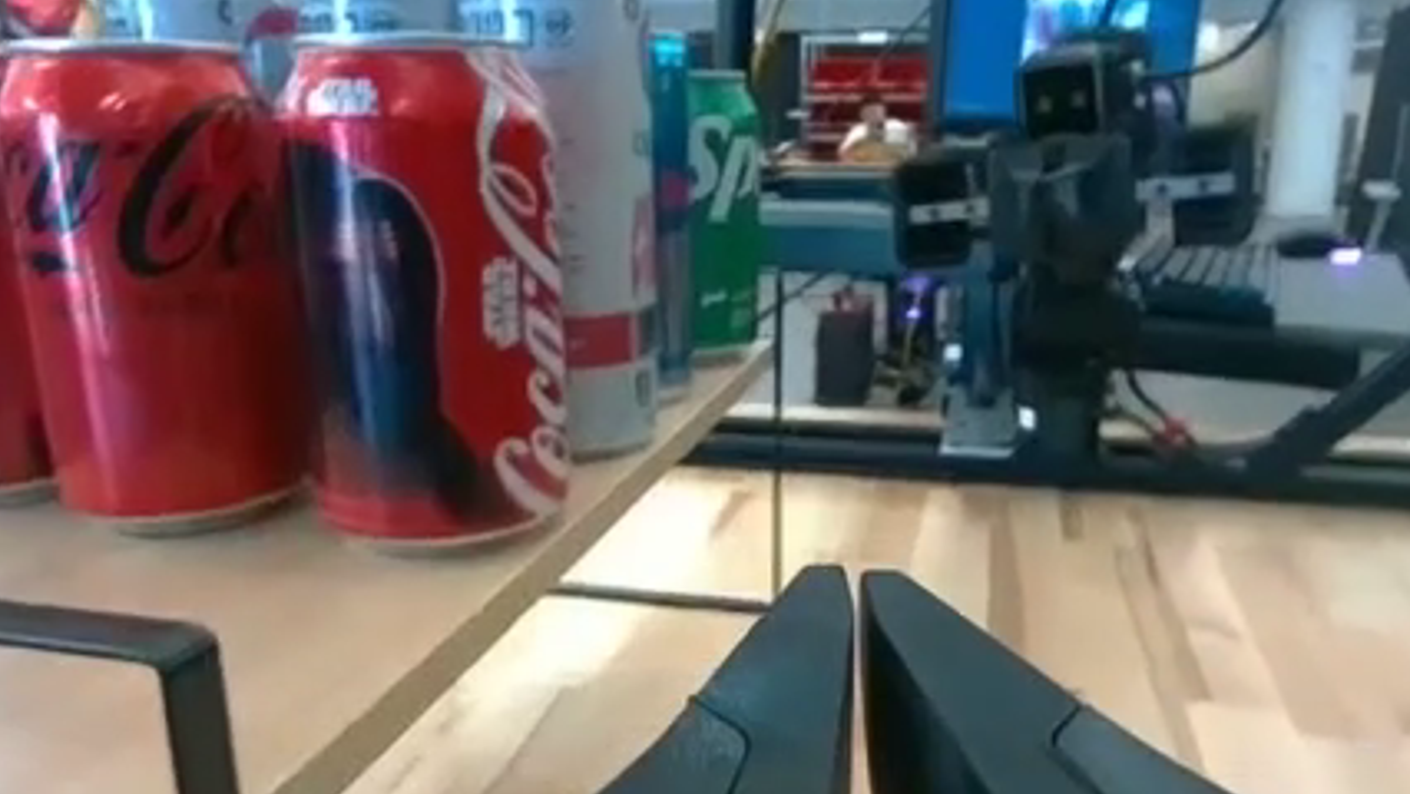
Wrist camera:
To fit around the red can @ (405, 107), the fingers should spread 5.7cm.
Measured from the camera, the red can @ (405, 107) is 22.9cm away.
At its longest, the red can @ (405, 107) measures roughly 11.5cm.
